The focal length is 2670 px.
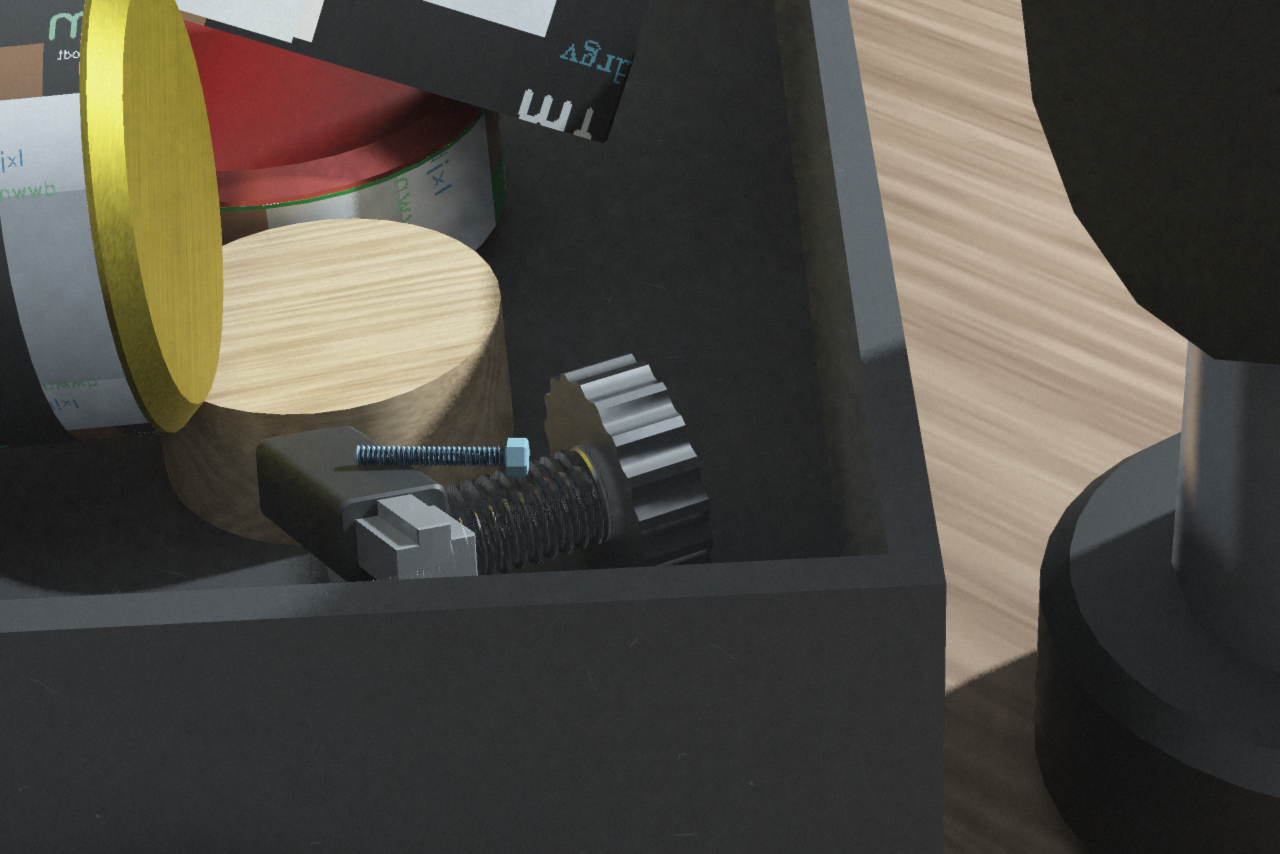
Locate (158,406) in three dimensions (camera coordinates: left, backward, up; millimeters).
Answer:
(71, -393, 3)

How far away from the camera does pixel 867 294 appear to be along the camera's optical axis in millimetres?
355

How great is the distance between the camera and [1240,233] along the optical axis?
303 millimetres

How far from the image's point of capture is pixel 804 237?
19.47 inches

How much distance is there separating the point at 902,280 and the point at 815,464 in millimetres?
64

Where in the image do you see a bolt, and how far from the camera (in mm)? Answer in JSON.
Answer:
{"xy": [427, 456], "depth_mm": 376}

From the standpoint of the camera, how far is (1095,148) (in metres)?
0.324

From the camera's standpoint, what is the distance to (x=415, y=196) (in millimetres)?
480

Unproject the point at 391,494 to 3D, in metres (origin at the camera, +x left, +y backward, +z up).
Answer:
(0.034, -0.366, -0.009)

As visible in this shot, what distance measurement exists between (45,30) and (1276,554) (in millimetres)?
184

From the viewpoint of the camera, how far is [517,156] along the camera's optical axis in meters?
0.538

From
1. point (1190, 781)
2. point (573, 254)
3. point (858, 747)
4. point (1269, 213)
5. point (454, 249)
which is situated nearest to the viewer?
point (1269, 213)

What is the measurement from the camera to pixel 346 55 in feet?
1.502

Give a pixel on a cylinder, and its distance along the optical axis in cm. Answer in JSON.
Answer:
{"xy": [344, 358], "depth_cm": 43.3}

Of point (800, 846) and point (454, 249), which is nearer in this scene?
point (800, 846)

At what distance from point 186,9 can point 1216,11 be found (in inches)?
8.32

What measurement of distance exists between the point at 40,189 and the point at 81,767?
9.1 cm

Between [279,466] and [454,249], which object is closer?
[279,466]

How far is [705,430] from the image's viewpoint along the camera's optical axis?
456 millimetres
